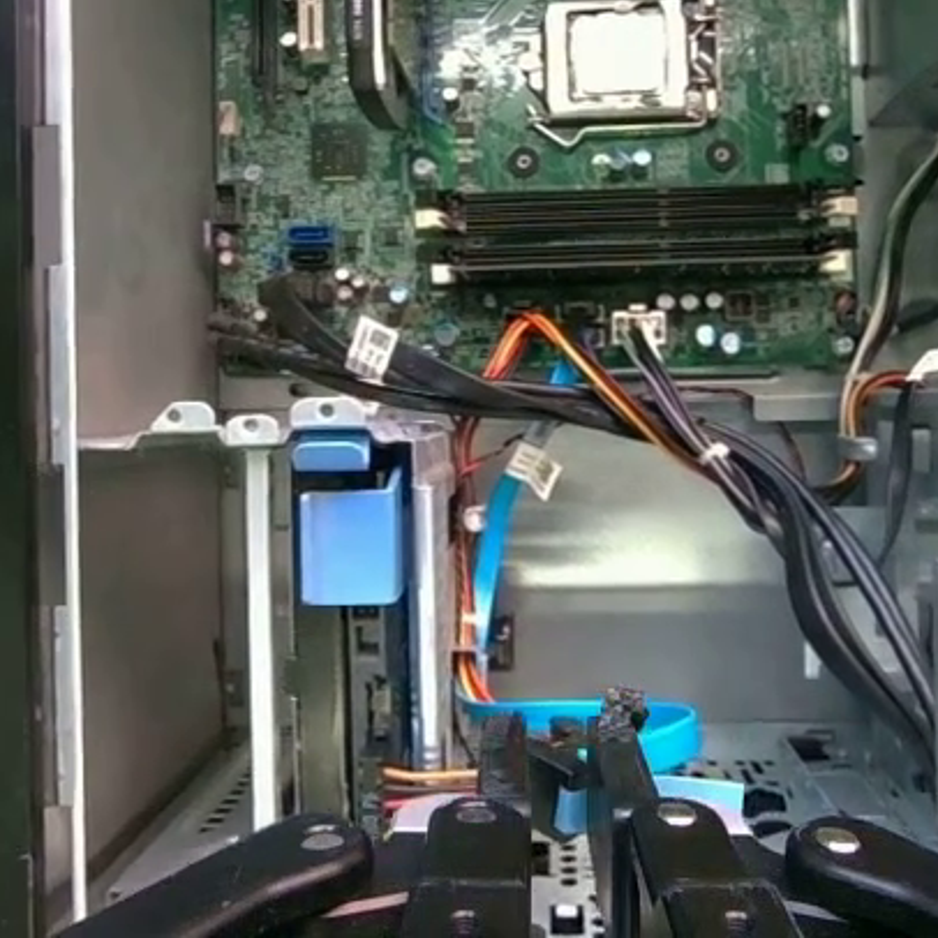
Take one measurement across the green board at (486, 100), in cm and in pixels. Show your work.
Actual size ≈ 24.3 cm
Edge pixels: (220, 100), (849, 100)
Apparent size = 849 − 220 = 629 px
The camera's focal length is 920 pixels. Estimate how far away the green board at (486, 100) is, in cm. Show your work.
Distance from the camera = focal length × actual size / apparent size = 920 × 24.3 / 629 = 35.5 cm
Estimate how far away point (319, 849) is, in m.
0.10
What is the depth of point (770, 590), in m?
0.36
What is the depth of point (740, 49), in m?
0.35
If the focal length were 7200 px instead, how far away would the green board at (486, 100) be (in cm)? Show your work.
Distance from the camera = focal length × actual size / apparent size = 7200 × 24.3 / 629 = 278.2 cm
